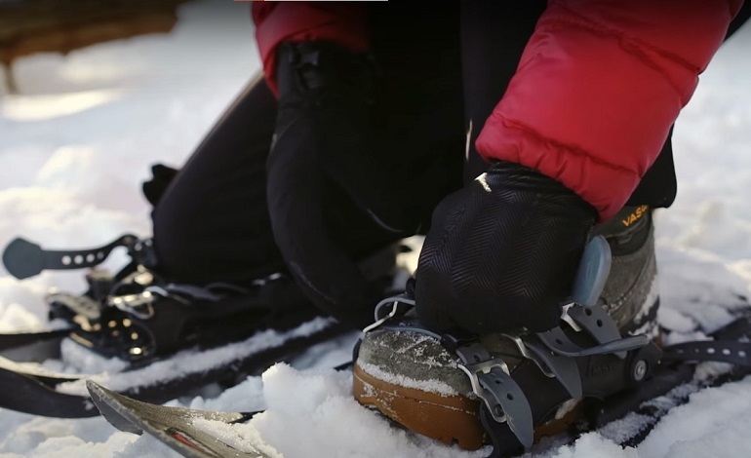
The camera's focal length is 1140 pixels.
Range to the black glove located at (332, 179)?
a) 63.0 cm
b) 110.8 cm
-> b
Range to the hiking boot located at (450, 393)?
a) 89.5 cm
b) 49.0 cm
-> a
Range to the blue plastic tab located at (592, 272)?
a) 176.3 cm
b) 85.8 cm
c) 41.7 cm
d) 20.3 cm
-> b
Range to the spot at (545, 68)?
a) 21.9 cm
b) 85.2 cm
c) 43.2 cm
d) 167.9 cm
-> b
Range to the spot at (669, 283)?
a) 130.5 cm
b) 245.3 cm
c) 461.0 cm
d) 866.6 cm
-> a
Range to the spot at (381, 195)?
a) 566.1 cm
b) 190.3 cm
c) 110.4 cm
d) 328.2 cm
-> c
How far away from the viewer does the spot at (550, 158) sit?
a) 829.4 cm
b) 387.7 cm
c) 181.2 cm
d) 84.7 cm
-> d
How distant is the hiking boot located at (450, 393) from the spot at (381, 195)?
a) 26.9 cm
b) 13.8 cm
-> a
